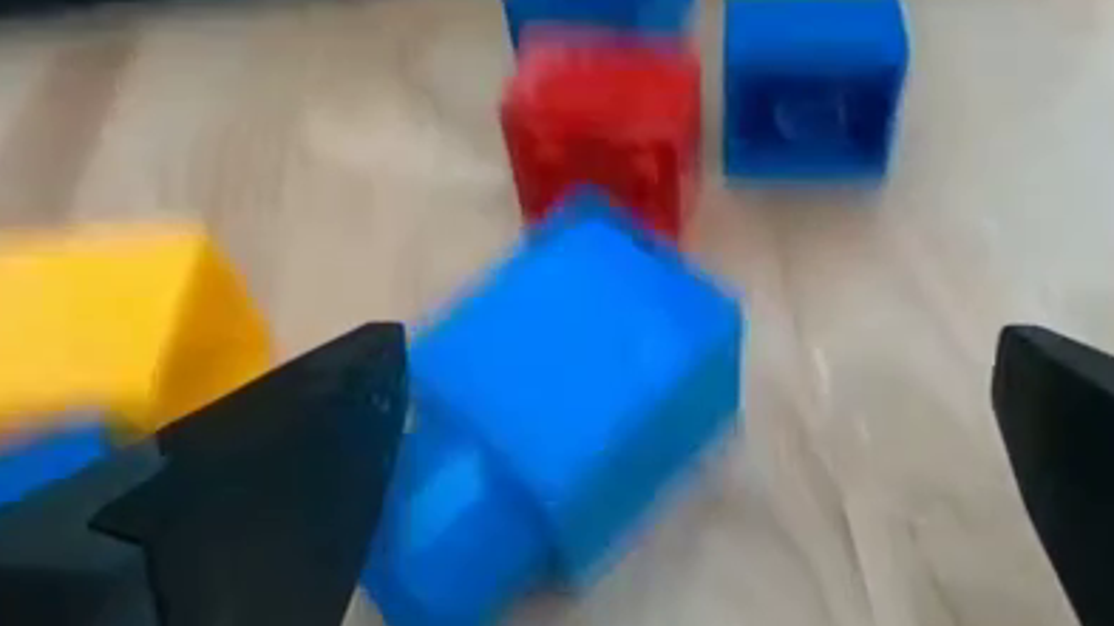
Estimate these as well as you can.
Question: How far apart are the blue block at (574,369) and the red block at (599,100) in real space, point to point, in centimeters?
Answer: 5.2

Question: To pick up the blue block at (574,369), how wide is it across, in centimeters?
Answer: 4.0

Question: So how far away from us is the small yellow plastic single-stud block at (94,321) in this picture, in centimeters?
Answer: 12.9

